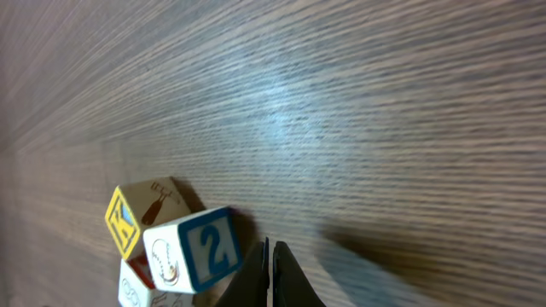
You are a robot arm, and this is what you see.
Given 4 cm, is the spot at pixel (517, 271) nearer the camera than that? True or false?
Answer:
false
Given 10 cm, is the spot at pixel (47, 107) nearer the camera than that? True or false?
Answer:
false
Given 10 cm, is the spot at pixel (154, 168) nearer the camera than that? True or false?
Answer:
false
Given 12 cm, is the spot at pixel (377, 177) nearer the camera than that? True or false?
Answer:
true
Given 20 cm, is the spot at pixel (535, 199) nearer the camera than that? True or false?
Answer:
true
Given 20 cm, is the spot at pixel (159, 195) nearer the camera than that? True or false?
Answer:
true
